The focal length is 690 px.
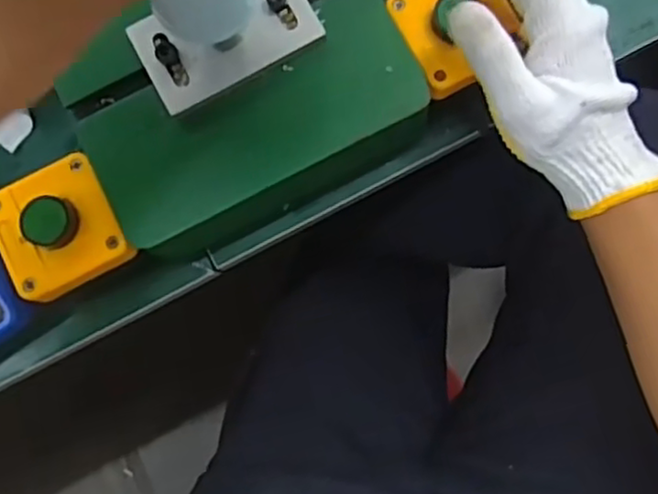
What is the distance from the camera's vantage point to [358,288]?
0.586m

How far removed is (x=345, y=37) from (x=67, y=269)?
0.676 feet

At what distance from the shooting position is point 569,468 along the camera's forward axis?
0.501 meters

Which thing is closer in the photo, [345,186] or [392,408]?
[345,186]

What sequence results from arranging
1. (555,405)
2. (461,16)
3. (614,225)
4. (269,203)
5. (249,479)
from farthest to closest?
(249,479) → (555,405) → (269,203) → (614,225) → (461,16)

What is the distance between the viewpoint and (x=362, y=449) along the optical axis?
1.819ft

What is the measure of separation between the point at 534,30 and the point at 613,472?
306mm

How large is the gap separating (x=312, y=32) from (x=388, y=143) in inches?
3.62

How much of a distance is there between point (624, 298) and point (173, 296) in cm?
28.4

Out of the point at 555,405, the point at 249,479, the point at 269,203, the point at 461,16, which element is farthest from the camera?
the point at 249,479

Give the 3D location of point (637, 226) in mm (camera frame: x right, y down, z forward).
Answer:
(179, -12, 393)

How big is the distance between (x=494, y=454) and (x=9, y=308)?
356 mm

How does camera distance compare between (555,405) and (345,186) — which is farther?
(555,405)

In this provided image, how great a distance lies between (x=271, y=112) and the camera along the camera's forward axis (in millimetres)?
395

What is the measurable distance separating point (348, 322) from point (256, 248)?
5.95 inches

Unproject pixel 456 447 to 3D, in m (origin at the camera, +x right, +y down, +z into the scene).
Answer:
(0.102, 0.158, 0.556)

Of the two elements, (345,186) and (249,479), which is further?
(249,479)

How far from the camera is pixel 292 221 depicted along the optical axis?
46.0 cm

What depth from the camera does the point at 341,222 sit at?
22.89 inches

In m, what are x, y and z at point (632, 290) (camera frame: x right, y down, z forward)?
(0.182, 0.025, 0.409)

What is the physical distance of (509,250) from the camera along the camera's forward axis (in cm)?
51.7

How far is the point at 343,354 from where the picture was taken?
578 millimetres

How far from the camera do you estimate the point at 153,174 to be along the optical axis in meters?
0.398
